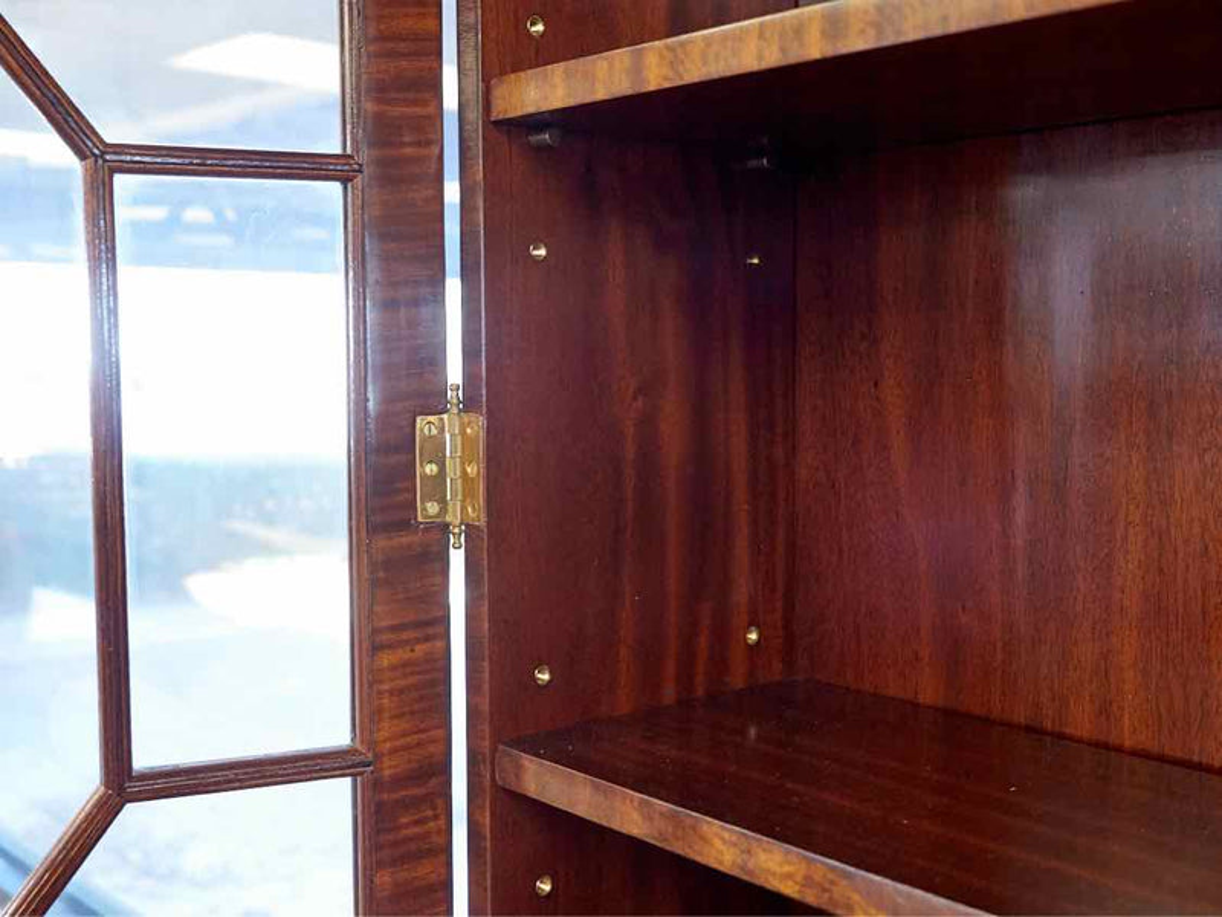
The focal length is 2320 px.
[INFO] range to the glass pane @ <235, 465>: 124 cm.
[INFO] width of the brass hardware @ <455, 460>: 4 cm.
[INFO] true-size winner the glass pane @ <235, 465> vs the brass hardware @ <455, 460>: The glass pane.
